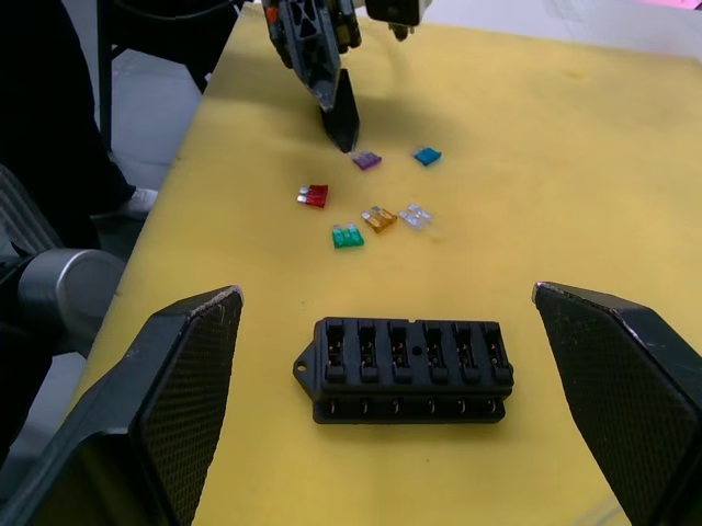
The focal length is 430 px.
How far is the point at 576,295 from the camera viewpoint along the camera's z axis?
0.087m

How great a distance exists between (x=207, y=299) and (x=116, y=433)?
36mm

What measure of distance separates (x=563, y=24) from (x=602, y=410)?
0.555m

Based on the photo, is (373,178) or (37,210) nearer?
(373,178)

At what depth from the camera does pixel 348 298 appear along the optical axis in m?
0.236

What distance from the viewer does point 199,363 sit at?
74 millimetres

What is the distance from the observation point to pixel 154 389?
2.39 inches

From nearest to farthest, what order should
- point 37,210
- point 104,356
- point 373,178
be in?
point 104,356
point 373,178
point 37,210

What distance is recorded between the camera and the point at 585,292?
3.50 inches

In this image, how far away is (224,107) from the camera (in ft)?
1.053

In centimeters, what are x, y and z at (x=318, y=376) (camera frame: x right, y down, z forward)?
(-1.4, 5.2, 19.0)

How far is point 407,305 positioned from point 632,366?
0.554 feet

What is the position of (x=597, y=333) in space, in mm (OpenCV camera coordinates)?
(46, 14, 78)

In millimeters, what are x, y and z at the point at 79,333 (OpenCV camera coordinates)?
(-232, 63, 359)

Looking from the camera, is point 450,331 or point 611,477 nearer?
point 611,477

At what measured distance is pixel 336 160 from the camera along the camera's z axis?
0.299 m

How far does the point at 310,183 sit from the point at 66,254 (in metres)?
0.237

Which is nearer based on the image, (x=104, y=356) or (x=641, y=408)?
(x=641, y=408)

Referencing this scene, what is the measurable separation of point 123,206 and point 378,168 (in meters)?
0.900

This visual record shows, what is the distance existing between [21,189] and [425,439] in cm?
92.1

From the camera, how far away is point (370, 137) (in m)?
0.318

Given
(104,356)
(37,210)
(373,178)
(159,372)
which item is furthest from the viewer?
(37,210)

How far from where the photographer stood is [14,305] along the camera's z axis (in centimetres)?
34.1
